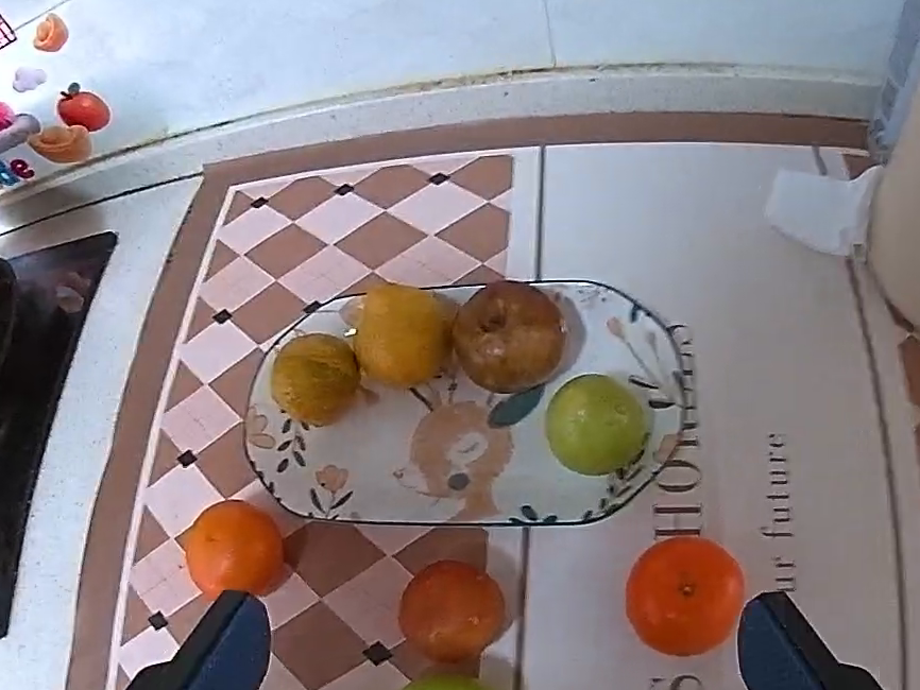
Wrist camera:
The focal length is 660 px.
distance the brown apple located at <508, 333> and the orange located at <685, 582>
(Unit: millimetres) I get 162 mm.
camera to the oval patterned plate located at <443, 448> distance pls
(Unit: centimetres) 39.9 cm, roughly.
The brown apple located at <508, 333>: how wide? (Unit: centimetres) I'd estimate 6.3 cm.
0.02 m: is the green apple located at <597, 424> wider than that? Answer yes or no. yes
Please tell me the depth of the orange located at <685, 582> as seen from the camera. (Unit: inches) Maybe 12.0 in.
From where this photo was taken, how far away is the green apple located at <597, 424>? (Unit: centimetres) The green apple located at <597, 424> sits about 33.1 cm away.
